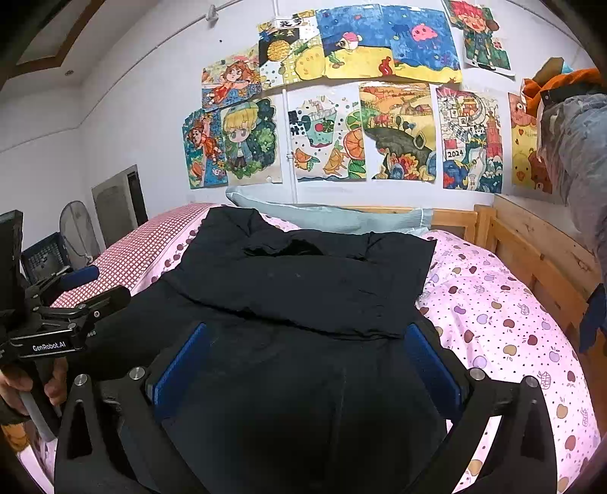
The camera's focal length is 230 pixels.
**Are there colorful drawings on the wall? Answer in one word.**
Yes

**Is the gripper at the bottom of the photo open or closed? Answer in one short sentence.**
The gripper is open.

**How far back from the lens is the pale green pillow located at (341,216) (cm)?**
around 74.0 cm

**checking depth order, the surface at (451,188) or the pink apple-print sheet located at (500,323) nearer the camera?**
the pink apple-print sheet located at (500,323)

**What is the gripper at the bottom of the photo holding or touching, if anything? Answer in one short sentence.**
It does not appear to be holding anything.

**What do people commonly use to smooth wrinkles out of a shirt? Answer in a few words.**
A clothes iron

